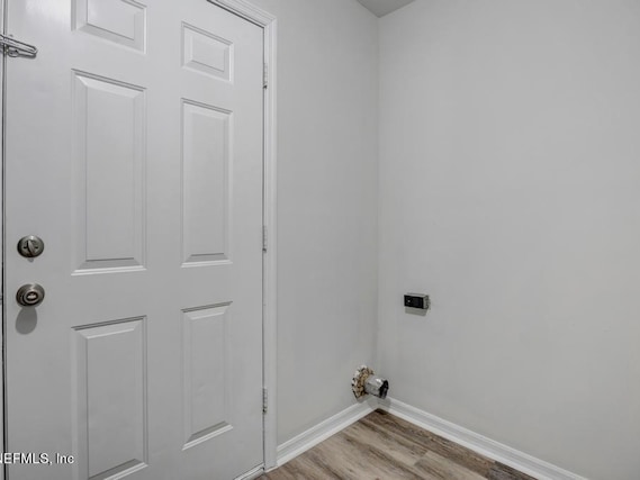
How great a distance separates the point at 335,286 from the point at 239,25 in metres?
1.39

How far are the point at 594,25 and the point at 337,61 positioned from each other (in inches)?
46.2

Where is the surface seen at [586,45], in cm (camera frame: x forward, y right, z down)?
(157, 116, -85)

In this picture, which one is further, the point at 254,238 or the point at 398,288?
the point at 398,288

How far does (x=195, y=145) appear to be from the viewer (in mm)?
1390

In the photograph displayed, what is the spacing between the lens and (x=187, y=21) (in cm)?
135

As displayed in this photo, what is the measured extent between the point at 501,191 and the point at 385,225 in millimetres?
699

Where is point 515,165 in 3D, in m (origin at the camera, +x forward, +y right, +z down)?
(1.76, 0.96, -0.37)

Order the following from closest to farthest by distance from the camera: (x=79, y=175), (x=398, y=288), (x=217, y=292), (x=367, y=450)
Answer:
(x=79, y=175) → (x=217, y=292) → (x=367, y=450) → (x=398, y=288)

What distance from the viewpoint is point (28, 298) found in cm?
99

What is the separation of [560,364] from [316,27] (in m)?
2.07

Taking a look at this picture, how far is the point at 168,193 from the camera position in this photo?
131 centimetres

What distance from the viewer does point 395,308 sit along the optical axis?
2.22 m

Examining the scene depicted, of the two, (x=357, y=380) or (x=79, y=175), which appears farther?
(x=357, y=380)

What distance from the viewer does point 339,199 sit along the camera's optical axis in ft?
6.65

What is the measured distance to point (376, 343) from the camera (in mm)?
2298

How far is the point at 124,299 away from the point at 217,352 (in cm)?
46

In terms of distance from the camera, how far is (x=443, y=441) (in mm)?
1917

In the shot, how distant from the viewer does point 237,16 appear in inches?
60.0

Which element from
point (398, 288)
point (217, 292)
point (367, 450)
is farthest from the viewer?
point (398, 288)

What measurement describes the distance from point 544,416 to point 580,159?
1197 mm

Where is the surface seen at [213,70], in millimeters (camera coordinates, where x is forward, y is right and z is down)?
(1445, -454, -718)

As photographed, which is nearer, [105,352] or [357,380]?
[105,352]
